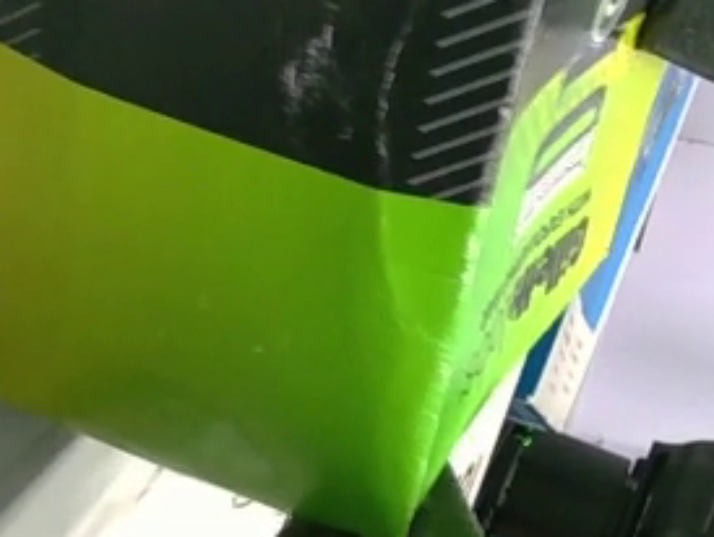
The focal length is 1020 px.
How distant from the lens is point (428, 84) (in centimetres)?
8.9

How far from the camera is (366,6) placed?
3.46 inches

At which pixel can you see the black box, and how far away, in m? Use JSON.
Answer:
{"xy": [246, 19], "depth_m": 0.092}

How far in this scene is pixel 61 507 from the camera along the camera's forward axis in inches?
5.75

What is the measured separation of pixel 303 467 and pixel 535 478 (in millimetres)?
383

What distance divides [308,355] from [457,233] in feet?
0.07

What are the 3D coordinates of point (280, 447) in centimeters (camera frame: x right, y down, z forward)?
(-0.8, 1.9, 10.9)

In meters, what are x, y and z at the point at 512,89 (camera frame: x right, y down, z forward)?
(0.013, -0.015, 0.087)

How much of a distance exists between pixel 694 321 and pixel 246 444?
713mm

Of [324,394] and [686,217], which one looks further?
[686,217]

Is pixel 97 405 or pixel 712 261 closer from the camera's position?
pixel 97 405

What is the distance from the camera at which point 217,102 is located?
0.10 m

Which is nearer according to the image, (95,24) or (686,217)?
(95,24)

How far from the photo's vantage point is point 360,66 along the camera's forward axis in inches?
3.55

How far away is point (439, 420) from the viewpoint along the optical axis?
0.348 feet

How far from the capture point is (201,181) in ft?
0.33

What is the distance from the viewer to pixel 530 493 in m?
0.47

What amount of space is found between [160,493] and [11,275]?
0.237 feet
